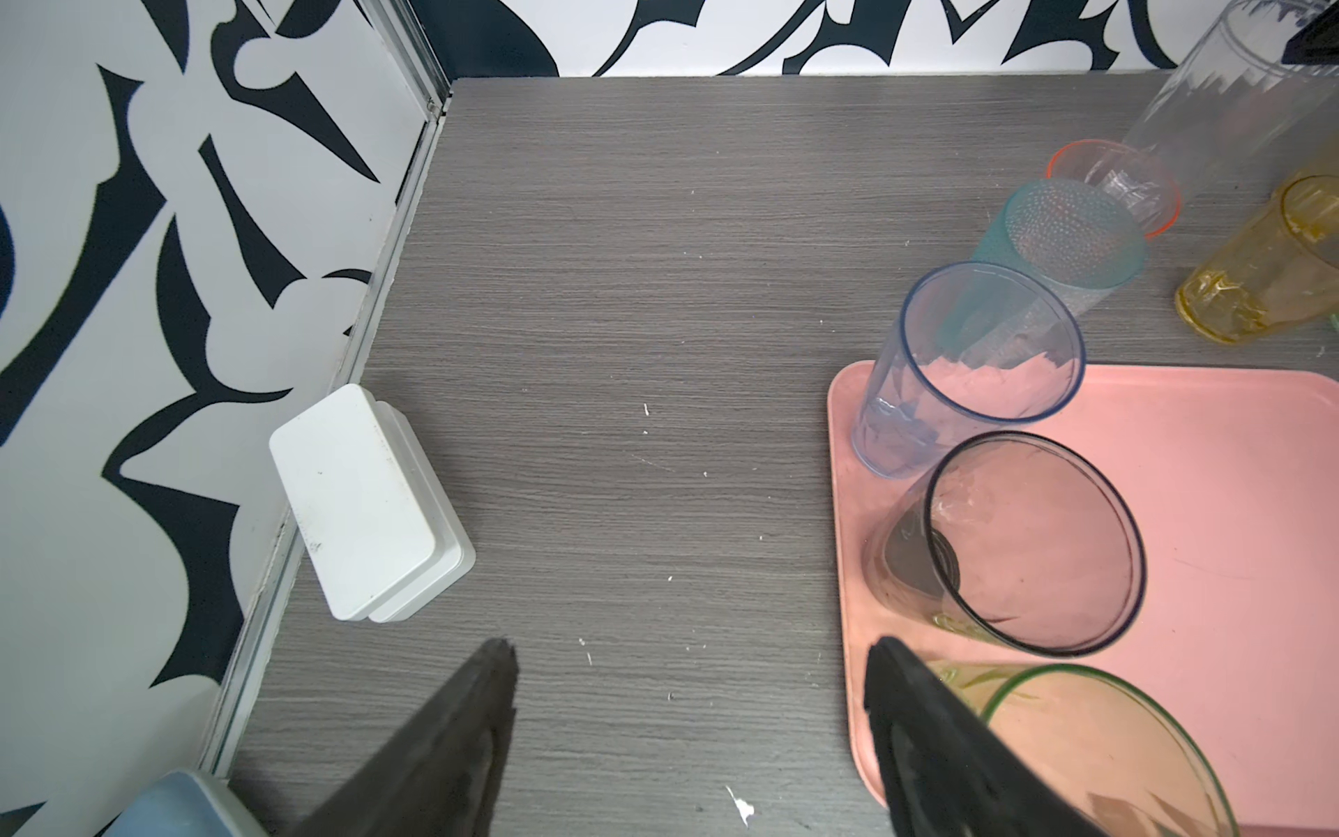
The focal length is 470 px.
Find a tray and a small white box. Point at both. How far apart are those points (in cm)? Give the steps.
Tray: pixel (1194, 508), depth: about 32.4 cm
Small white box: pixel (370, 499), depth: about 29.7 cm
Gap in the image plane: about 55.2 cm
Depth gap = 32.4 - 29.7 = 2.7 cm
Total distance = sqrt(gap in the image plane^2 + depth gap^2) = sqrt(55.2^2 + 2.7^2) = 55.3 cm
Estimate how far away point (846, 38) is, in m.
0.512
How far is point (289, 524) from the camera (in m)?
0.396
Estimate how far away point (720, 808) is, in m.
0.275
